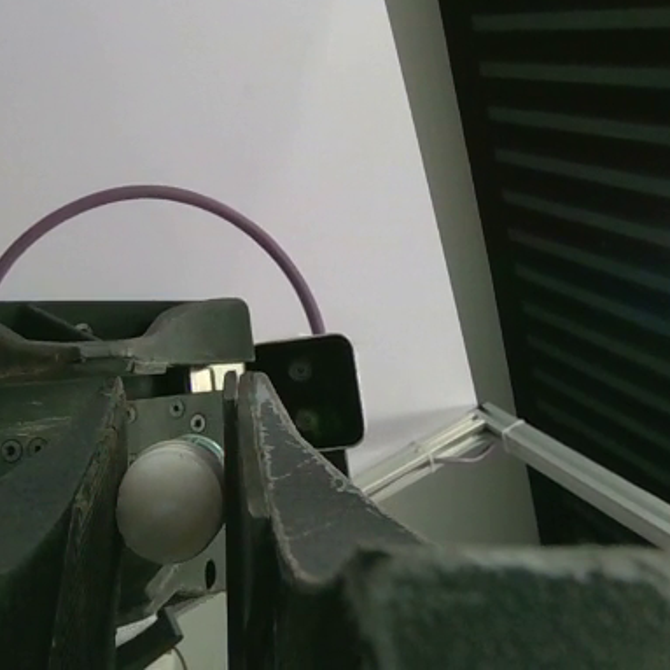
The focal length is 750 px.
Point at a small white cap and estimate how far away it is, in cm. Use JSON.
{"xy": [172, 513], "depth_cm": 12.6}
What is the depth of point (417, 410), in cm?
95.1
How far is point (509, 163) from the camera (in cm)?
259.3
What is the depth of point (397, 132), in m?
0.854
